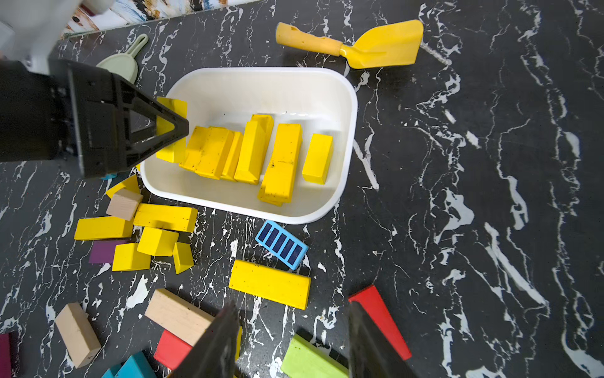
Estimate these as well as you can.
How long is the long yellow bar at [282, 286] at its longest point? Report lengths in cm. 9.1 cm
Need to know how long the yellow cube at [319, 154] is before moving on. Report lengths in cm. 5.4 cm
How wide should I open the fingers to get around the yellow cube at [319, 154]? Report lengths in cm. 2.8 cm
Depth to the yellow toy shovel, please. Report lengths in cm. 28.3 cm
